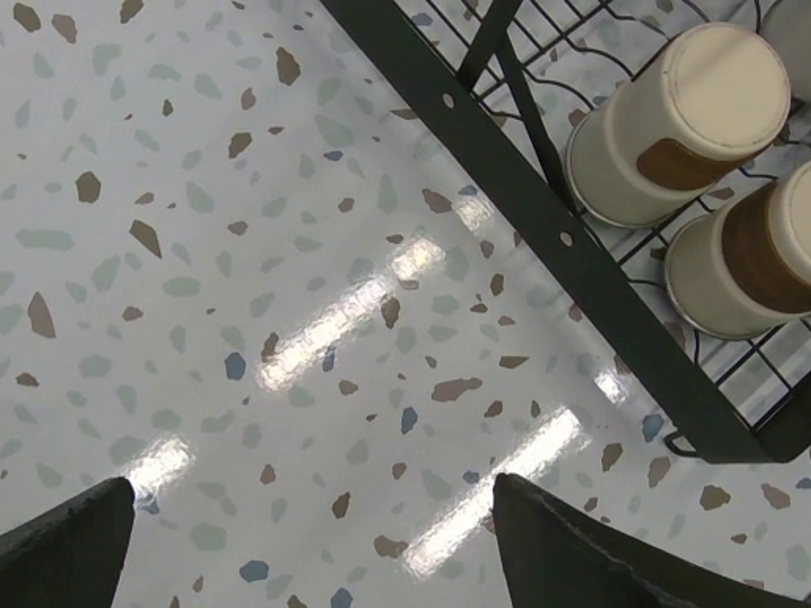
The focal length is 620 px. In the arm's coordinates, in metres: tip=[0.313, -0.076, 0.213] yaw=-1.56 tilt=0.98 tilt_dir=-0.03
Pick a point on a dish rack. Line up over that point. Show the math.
Dish rack: at (772, 389)
Spot straight below the gripper: (306, 474)
Offset right in the picture ≈ 0.289 m
Offset up in the picture ≈ 0.051 m
Picture right, in the arm's axes = (cos(yaw), sin(yaw)) = (cos(-1.56), sin(-1.56)) = (0.011, -1.000)
Picture up, in the arm's axes = (-sin(yaw), cos(yaw)) = (1.000, 0.011)
Move = offset right × picture right + offset up × picture up = 0.289 × (0.011, -1.000) + 0.051 × (1.000, 0.011) = (0.054, -0.288) m
New position = tip + move = (0.313, -0.076) + (0.054, -0.288) = (0.367, -0.364) m
Length of the move = √(0.054² + (-0.288)²) = 0.293 m
Lined up to begin with (within 0.02 m)? 0.293 ≥ 0.02, so no
